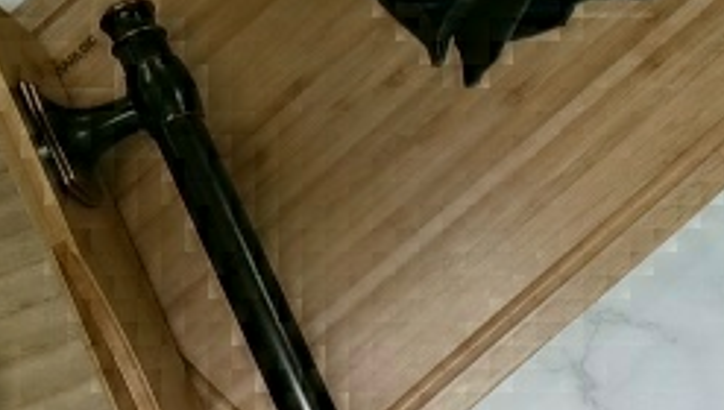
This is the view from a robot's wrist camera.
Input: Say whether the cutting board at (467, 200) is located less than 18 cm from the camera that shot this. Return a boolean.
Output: false
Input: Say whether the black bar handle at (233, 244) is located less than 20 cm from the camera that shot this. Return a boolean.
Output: false
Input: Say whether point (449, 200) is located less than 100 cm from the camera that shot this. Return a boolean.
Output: true
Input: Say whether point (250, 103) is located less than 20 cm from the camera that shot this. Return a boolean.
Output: false
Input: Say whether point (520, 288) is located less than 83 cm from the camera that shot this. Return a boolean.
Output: true
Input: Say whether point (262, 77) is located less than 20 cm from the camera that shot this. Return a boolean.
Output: false
